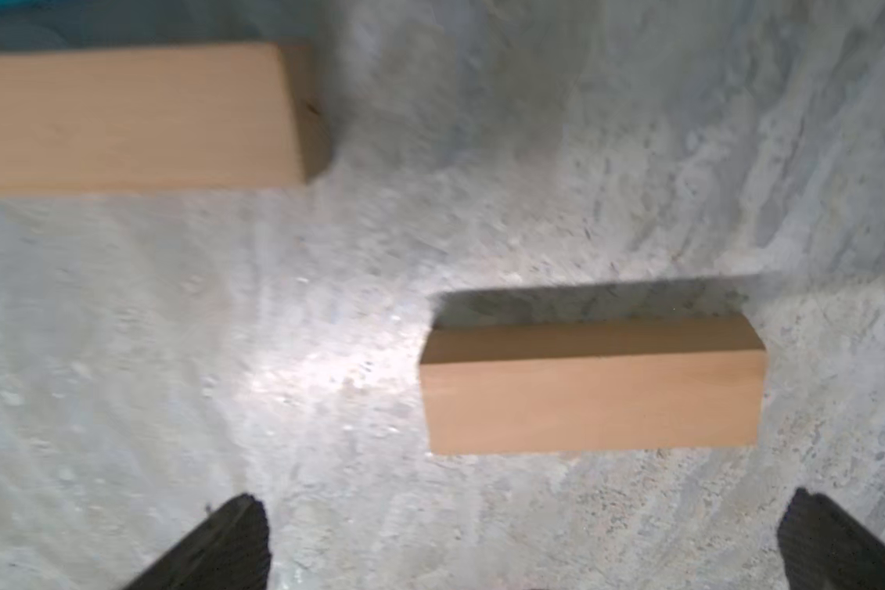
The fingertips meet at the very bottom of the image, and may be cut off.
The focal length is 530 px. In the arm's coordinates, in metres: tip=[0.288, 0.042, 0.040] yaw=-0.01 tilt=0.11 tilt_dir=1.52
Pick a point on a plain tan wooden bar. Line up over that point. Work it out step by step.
Plain tan wooden bar: at (154, 119)
Spot straight below the gripper: (522, 446)
Gap right in the picture ≈ -0.069 m
Gap up in the picture ≈ 0.069 m
Picture right, in the arm's axes = (cos(yaw), sin(yaw)) = (cos(-0.01), sin(-0.01)) = (1.000, -0.010)
Picture up, in the arm's axes = (-sin(yaw), cos(yaw)) = (0.010, 1.000)
Move = gap right × picture right + gap up × picture up = -0.069 × (1.000, -0.010) + 0.069 × (0.010, 1.000) = (-0.068, 0.070) m
New position = tip + move = (0.288, 0.042) + (-0.068, 0.070) = (0.220, 0.112) m
Distance to move = √((-0.068)² + 0.070²) = 0.098 m
Lined up to begin with (within 0.02 m)? 0.098 ≥ 0.02, so no
